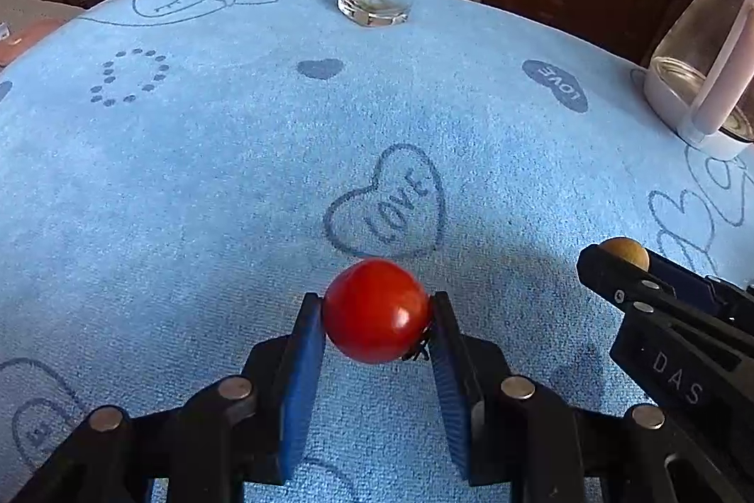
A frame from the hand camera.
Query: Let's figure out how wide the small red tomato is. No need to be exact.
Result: 3 cm
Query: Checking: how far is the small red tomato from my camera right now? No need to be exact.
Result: 10 cm
